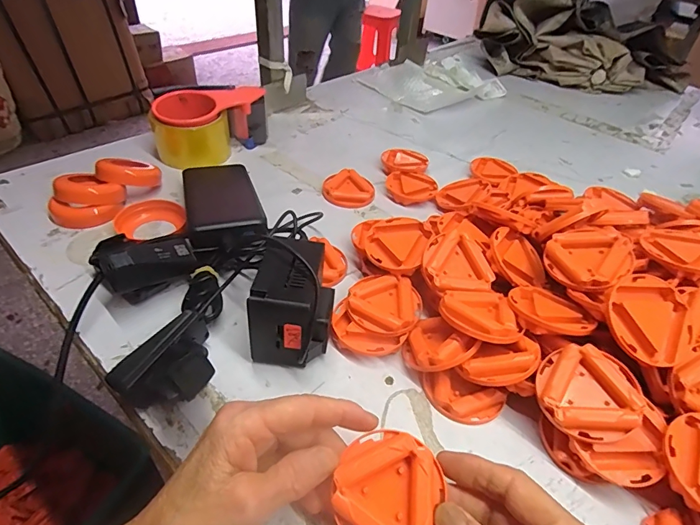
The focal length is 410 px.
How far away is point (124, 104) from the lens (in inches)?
94.84

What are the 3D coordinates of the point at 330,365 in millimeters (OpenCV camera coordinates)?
(-16, 82, 331)

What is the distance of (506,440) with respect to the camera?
0.979 feet

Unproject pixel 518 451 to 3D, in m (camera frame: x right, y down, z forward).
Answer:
(0.119, 0.134, 0.293)

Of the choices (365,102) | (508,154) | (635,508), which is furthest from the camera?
(365,102)

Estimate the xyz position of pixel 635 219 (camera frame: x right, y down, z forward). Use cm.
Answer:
(27.7, -4.1, 40.2)

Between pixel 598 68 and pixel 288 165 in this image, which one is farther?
pixel 598 68

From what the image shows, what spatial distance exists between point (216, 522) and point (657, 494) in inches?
10.99

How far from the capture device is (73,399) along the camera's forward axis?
3.305 feet

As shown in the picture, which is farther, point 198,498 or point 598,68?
point 598,68

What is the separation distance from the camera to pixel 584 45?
0.837 m

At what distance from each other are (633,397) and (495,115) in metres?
0.596

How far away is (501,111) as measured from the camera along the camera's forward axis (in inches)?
29.77

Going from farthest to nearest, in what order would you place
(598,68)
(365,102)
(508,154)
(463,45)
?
(463,45)
(598,68)
(365,102)
(508,154)

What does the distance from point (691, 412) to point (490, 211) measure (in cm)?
21.2

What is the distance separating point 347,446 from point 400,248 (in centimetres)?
18.8

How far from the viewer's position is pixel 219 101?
53.2 cm

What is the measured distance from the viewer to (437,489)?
0.233m

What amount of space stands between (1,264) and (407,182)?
63.25 inches

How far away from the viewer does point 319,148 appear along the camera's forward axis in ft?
1.992

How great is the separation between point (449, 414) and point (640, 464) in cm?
12.1

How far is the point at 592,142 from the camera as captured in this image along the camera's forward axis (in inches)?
27.80
